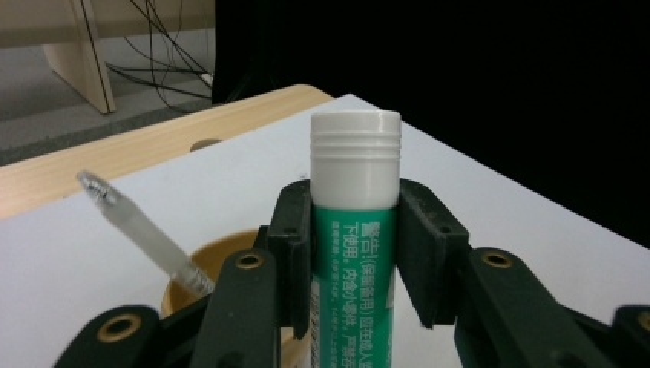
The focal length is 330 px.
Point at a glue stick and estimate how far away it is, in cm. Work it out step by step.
Location: (354, 134)
Endpoints: (316, 238), (393, 240)
Size in pixels = sqrt((393 - 316)^2 + (240 - 238)^2) = 77 px
True size ≈ 1.9 cm
Depth = focal length * true size / size in pixels = 330 * 1.9 / 77 = 8.1 cm
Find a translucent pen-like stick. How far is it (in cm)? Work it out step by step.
Location: (123, 213)
Endpoints: (135, 242), (153, 224)
Size in pixels = sqrt((153 - 135)^2 + (242 - 224)^2) = 25 px
True size ≈ 1.0 cm
Depth = focal length * true size / size in pixels = 330 * 1.0 / 25 = 13.2 cm
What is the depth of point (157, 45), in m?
2.010
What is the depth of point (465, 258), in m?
0.067
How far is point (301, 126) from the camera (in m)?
0.438
